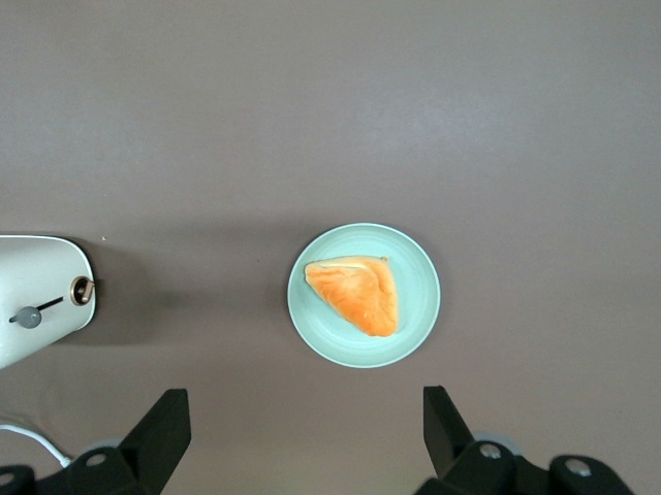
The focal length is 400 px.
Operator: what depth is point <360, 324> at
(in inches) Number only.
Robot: 20.3
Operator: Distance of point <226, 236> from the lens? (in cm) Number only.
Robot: 54.2
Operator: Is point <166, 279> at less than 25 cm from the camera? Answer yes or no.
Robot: no
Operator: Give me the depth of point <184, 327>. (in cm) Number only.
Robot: 57.0
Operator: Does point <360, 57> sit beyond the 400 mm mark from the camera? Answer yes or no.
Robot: yes
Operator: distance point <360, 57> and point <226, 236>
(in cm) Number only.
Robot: 29.0
